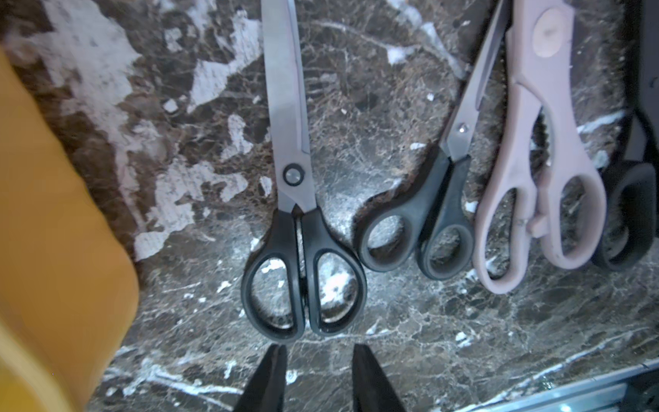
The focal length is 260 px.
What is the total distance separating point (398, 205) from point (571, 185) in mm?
104

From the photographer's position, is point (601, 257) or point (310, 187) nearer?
point (310, 187)

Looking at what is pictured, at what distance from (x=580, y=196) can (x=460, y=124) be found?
3.68 inches

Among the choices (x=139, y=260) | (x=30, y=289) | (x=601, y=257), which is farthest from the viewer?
(x=601, y=257)

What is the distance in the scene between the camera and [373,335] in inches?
6.48

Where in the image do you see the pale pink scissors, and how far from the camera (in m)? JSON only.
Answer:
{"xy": [567, 147], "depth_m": 0.130}

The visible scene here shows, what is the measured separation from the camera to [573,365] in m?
0.207

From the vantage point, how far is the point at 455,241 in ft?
0.492

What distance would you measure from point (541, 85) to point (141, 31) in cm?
16.5

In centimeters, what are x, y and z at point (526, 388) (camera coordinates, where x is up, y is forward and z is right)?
(-13.7, 20.9, 15.7)

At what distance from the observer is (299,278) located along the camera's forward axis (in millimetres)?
133

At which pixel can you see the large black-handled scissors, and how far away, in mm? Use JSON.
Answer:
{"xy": [294, 174], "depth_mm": 114}

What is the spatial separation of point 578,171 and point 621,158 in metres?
0.033

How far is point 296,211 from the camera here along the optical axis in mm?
125

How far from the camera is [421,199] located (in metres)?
0.128

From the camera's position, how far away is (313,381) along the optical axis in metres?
0.171

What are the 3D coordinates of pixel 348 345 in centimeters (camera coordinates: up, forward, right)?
(-8.5, 16.5, 1.2)

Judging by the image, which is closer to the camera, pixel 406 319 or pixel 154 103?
pixel 154 103

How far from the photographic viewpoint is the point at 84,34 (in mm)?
92
